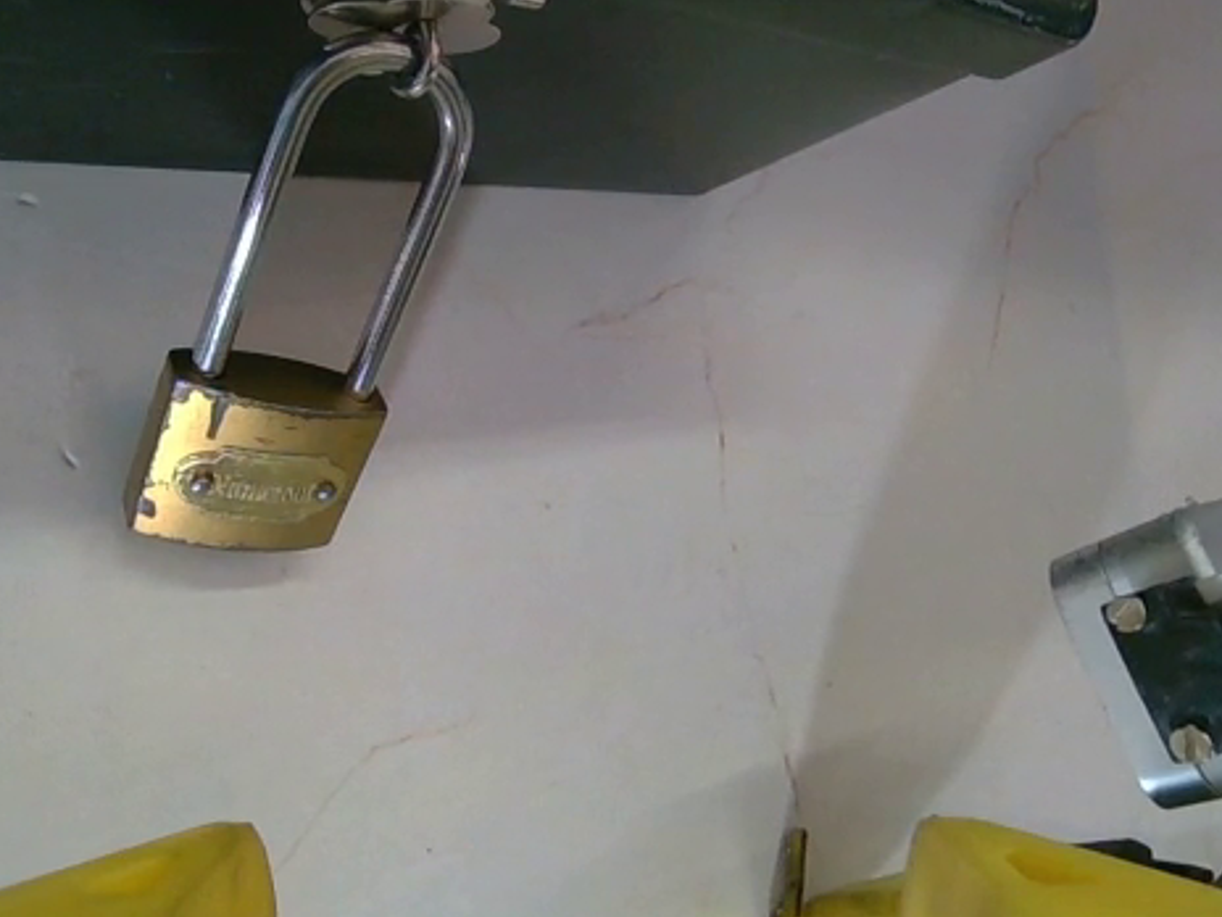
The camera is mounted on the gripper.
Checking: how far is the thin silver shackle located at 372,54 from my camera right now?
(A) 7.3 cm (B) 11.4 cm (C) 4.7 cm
B
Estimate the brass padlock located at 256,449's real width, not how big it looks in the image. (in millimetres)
23 mm
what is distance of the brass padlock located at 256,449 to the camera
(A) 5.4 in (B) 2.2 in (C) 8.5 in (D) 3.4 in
A
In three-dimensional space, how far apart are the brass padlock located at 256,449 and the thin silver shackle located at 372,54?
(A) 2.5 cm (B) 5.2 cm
B
